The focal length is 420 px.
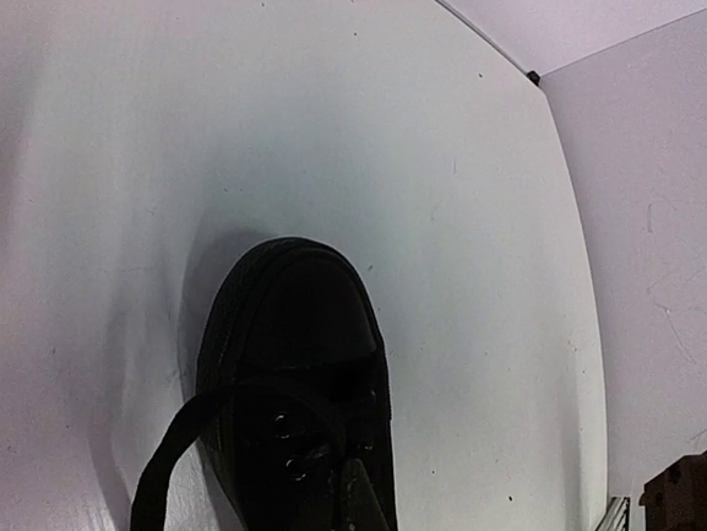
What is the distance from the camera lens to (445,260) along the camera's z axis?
0.979 ft

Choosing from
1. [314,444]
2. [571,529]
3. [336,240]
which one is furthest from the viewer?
[571,529]

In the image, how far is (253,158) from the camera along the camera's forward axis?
20.2cm

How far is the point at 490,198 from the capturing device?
1.221 ft

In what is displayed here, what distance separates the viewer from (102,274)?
0.464 feet

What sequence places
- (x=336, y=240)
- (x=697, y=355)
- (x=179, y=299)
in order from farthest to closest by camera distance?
(x=697, y=355), (x=336, y=240), (x=179, y=299)

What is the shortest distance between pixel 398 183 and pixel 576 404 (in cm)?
36.7

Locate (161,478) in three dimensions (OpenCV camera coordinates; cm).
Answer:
(-7.5, 8.4, 13.7)

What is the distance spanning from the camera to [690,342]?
0.47m

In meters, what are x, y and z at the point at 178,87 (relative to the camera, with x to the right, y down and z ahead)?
(-0.085, -0.087, 0.179)

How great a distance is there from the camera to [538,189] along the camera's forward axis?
1.557 feet

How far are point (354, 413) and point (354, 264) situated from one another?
0.10 metres

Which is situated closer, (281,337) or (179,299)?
(281,337)

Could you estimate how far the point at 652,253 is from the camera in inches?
20.70

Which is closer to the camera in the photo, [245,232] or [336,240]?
[245,232]

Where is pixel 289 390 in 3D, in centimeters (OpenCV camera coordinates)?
(-2.2, 4.3, 13.7)

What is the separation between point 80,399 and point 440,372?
21.4cm

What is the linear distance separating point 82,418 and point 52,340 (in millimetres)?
31

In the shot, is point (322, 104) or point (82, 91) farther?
point (322, 104)

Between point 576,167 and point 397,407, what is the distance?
22.87 inches

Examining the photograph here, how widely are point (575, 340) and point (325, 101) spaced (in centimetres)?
41.8

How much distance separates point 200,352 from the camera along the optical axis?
151mm

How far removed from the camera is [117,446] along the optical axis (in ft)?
0.43
